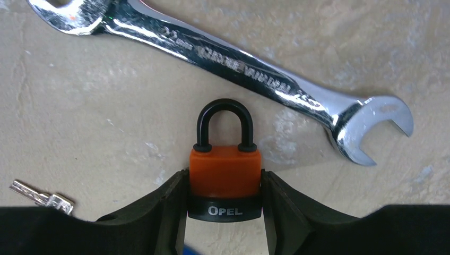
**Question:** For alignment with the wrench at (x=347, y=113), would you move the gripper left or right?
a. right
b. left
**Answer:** a. right

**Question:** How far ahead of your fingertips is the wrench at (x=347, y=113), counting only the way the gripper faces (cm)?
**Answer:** 1.8 cm

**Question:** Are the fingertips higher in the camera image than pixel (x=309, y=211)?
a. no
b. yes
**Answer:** b. yes

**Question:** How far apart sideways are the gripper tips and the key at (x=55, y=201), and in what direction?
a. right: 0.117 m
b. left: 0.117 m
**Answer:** b. left: 0.117 m

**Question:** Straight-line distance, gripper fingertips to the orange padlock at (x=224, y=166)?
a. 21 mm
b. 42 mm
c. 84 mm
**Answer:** a. 21 mm

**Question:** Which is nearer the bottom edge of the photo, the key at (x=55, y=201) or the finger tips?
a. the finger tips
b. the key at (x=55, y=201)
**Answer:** b. the key at (x=55, y=201)

